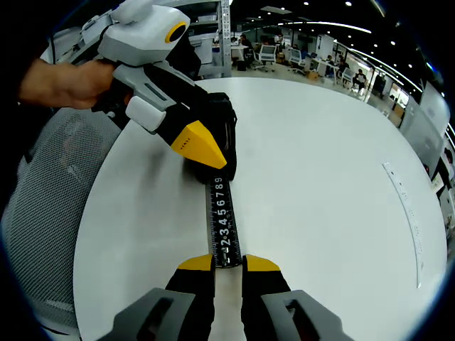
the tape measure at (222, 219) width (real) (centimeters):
2
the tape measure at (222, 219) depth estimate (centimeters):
13
